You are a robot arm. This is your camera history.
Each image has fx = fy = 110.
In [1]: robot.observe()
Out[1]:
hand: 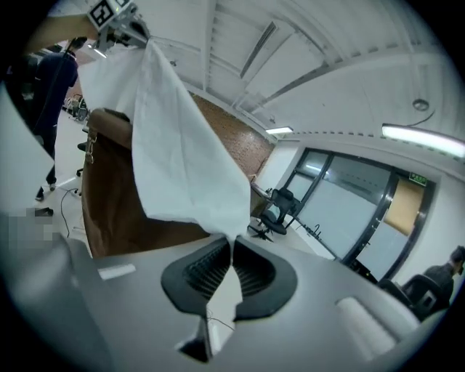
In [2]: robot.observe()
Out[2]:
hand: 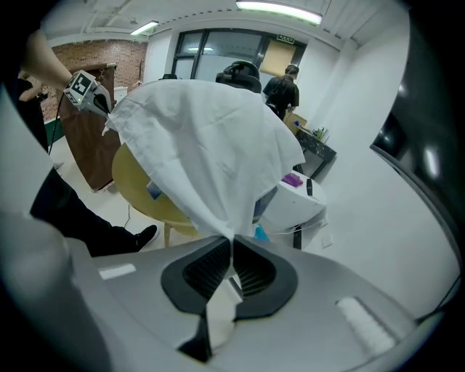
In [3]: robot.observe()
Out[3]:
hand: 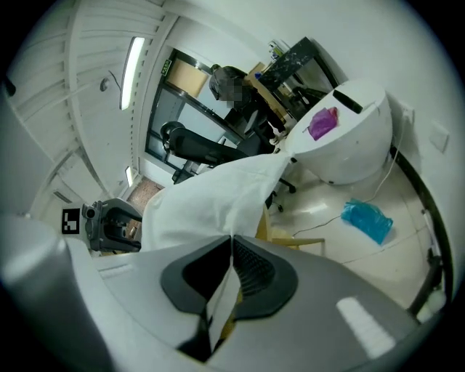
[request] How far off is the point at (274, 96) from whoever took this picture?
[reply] Maybe 1.36 meters.
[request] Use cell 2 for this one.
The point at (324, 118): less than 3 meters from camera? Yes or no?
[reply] Yes
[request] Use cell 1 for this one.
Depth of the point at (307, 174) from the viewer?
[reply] 2.87 meters.
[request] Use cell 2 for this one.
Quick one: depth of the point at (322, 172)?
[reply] It's roughly 1.04 meters from the lens.
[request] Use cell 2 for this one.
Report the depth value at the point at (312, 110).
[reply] About 1.57 meters.
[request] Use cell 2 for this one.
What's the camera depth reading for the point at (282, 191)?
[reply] Its depth is about 0.83 meters.
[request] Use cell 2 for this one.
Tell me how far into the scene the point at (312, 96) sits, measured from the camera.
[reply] It's about 1.49 meters away.
